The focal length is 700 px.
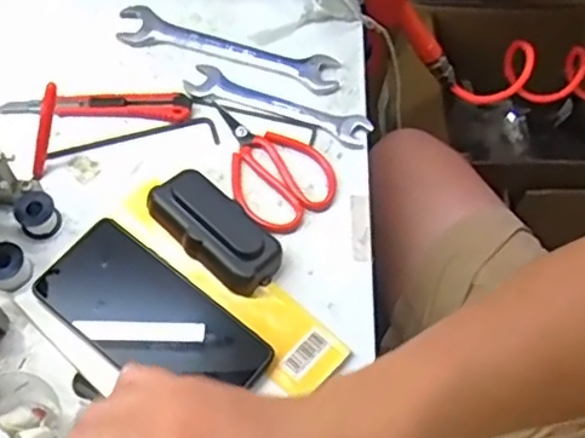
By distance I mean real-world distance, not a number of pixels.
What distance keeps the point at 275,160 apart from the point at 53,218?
0.177 meters

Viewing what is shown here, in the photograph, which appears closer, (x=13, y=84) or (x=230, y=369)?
(x=230, y=369)

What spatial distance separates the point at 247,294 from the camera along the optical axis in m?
0.510

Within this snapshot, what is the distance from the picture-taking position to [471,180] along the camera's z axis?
2.306 ft

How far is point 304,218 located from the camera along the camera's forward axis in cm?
54.7

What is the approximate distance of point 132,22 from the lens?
62.1cm

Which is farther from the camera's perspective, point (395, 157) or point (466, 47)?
point (466, 47)

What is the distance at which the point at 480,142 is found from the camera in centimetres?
115.3

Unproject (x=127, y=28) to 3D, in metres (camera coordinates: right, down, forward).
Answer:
(-0.144, -0.167, 0.619)

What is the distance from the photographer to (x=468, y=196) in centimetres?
68.2

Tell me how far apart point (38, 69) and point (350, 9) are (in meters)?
0.274

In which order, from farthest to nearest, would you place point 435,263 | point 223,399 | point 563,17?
point 563,17 > point 435,263 > point 223,399

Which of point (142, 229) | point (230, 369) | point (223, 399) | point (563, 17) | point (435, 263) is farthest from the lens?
point (563, 17)

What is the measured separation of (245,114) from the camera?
585 millimetres

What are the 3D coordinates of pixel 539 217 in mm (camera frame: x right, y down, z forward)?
(350, -2, 1014)

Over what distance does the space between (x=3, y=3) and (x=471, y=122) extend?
74.2cm

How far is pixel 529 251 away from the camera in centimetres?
65.6

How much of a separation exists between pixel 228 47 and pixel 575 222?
0.629 m

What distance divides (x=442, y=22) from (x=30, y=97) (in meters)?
0.701

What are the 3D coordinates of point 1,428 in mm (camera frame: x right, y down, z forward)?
(-183, 132, 432)

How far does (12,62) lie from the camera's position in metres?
0.598

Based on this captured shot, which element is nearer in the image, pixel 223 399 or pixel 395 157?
pixel 223 399

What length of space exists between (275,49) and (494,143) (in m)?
0.625
